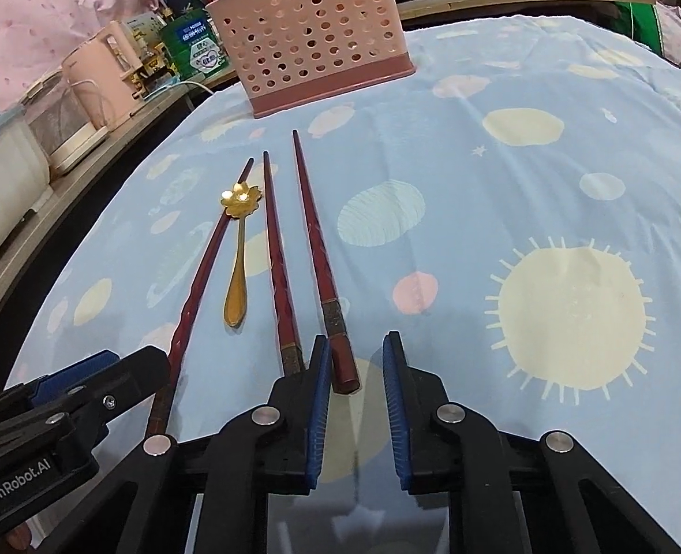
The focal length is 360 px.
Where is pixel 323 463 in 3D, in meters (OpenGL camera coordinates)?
(-0.006, -0.062, -0.107)

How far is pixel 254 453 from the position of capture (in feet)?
0.22

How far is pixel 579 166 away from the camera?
5.91 inches

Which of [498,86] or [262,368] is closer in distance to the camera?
[262,368]

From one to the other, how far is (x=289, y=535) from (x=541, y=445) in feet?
0.27

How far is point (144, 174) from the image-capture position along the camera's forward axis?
1.243ft

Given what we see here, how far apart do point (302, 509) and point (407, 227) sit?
128mm

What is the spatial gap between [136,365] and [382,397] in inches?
3.80

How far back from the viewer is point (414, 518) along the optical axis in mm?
86

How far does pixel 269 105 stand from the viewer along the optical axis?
0.36m

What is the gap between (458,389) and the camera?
0.359 ft

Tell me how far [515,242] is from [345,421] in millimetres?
99

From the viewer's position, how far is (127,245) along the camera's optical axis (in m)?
0.27

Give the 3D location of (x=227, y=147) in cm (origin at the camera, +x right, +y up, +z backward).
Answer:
(-11.2, 12.5, -32.4)

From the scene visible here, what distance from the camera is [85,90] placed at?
1.903ft

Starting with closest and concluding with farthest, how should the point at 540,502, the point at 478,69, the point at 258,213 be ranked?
the point at 540,502 < the point at 258,213 < the point at 478,69

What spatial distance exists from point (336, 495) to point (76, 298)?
0.28m

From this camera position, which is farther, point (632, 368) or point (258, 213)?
point (258, 213)

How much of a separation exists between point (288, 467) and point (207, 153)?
1.108 feet

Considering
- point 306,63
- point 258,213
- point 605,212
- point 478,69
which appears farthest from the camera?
point 306,63

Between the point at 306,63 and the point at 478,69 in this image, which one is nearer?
the point at 478,69

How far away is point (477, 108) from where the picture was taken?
0.22 metres

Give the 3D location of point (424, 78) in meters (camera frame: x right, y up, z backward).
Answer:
(0.076, 0.182, -0.286)
